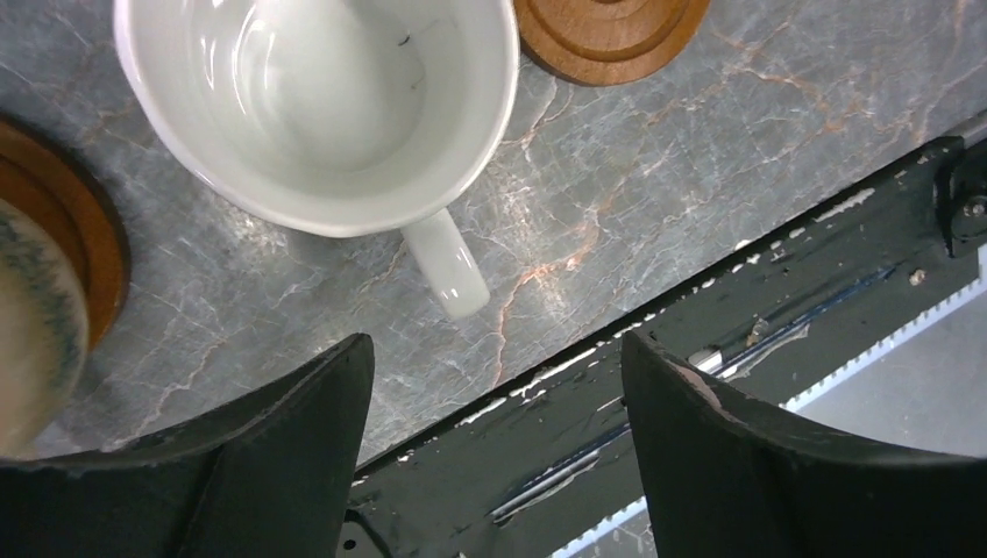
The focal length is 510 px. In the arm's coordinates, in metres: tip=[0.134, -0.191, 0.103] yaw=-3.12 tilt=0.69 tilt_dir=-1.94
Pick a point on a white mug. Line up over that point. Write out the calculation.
White mug: pixel (327, 104)
Spot straight below the gripper: (435, 271)
Gap right in the image ≈ -0.041 m
Gap up in the image ≈ 0.074 m
Image right, in the arm's axes = (cos(yaw), sin(yaw)) = (cos(-3.12), sin(-3.12)) = (-1.000, -0.022)
Image up, in the arm's axes = (-sin(yaw), cos(yaw)) = (0.022, -1.000)
Move = gap right × image right + gap up × image up = -0.041 × (-1.000, -0.022) + 0.074 × (0.022, -1.000) = (0.043, -0.073) m
New position = tip + move = (0.134, -0.191) + (0.043, -0.073) = (0.177, -0.264) m
Length of the move = √(0.043² + (-0.073)²) = 0.085 m
Lined up to begin with (within 0.02 m)? 0.085 ≥ 0.02, so no
